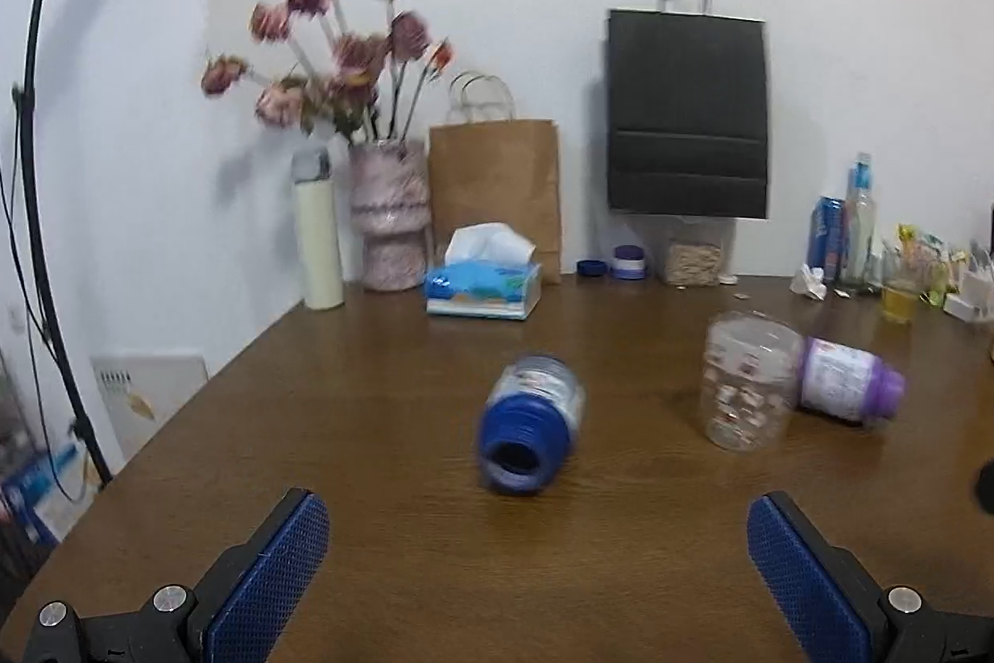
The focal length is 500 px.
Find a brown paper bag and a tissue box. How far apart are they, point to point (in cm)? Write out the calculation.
Brown paper bag: at (488, 169), depth ≈ 74.3 cm
Tissue box: at (461, 288), depth ≈ 61.8 cm
Difference in the image plane ≈ 20.7 cm
Depth difference = 74.3 - 61.8 = 12.5 cm
Total distance = √(difference in the image plane² + depth difference²) = √(20.7² + 12.5²) = 24.2 cm
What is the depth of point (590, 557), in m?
0.263
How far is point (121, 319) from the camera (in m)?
0.852
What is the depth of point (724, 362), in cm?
33.4
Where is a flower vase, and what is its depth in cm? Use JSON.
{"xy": [389, 172], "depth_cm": 67.8}
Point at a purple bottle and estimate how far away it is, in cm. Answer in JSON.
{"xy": [846, 383], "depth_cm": 35.9}
